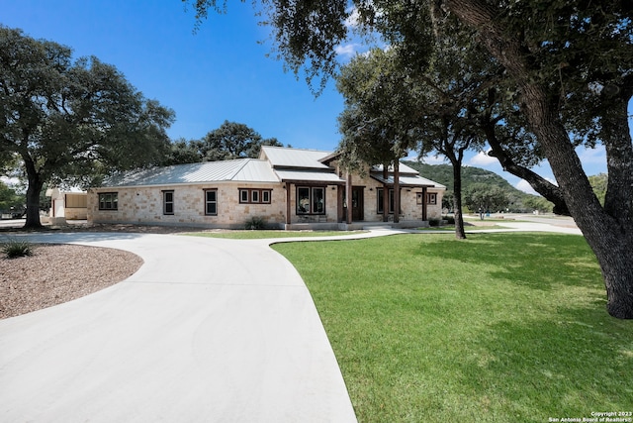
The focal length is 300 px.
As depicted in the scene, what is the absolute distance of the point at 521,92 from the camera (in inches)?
181

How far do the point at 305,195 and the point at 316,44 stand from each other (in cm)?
1317

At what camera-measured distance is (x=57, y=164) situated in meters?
18.2

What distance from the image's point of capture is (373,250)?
10.4 meters

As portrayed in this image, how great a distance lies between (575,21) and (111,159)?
23973 millimetres

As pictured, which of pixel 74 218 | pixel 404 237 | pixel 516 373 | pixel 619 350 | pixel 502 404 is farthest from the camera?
pixel 74 218

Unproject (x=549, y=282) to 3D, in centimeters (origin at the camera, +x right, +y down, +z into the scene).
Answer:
(506, 155, 648)

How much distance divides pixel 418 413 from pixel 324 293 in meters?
3.17

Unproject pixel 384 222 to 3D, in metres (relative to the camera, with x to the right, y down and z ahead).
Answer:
(4.72, 0.76, 20.81)

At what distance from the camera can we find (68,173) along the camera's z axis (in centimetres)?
1806

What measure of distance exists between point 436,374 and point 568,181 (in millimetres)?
3695

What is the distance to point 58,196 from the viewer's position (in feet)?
90.0

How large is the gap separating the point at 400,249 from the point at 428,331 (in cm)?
705

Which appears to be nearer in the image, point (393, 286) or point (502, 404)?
point (502, 404)

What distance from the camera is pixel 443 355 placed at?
3244mm

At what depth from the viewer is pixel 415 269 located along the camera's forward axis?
7.47 m

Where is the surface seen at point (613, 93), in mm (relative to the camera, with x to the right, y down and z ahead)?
(4971, -1969, 4992)

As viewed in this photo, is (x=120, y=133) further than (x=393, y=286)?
Yes

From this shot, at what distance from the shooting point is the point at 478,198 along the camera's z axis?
43.6m

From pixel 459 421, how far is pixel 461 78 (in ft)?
36.5

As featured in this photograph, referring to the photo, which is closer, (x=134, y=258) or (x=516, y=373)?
(x=516, y=373)

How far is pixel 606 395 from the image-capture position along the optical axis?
2607 millimetres

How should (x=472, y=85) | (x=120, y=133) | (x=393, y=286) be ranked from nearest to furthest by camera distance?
(x=393, y=286) → (x=472, y=85) → (x=120, y=133)
